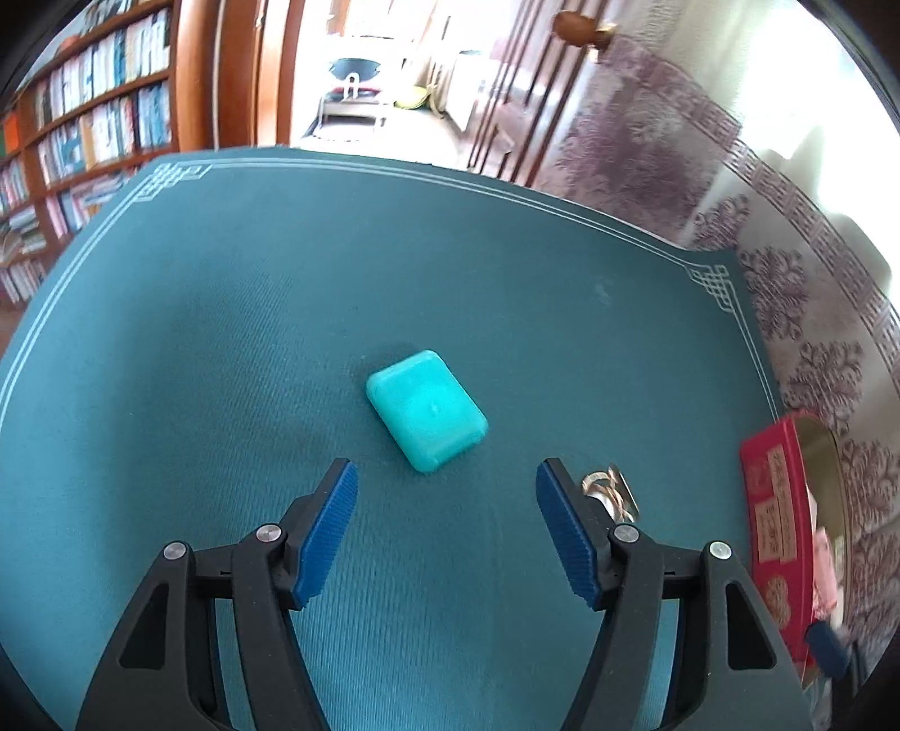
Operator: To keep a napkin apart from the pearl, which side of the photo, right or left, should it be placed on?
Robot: left
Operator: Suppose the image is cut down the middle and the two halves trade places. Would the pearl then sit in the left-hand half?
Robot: yes
